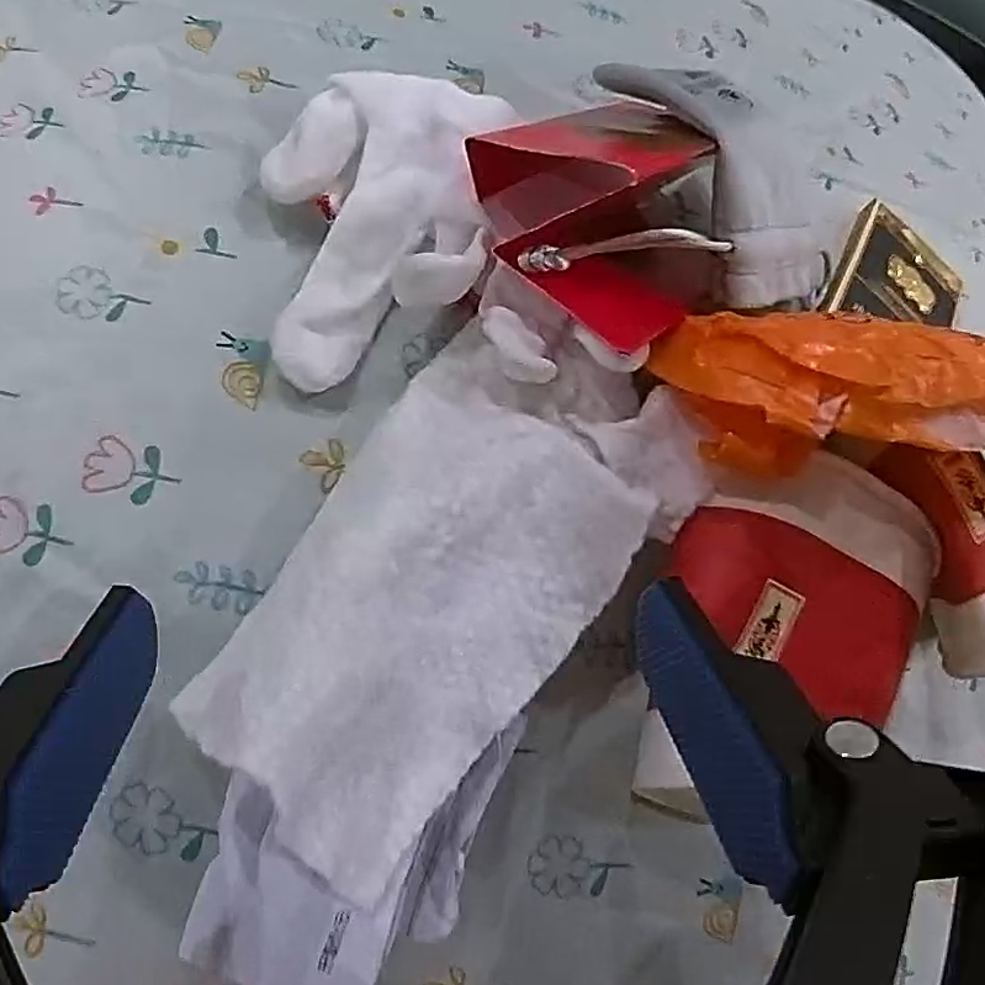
[INFO] the white towel at <474, 536> span across: 58 millimetres
[INFO] the white towel at <474, 536> z-depth: 152 millimetres
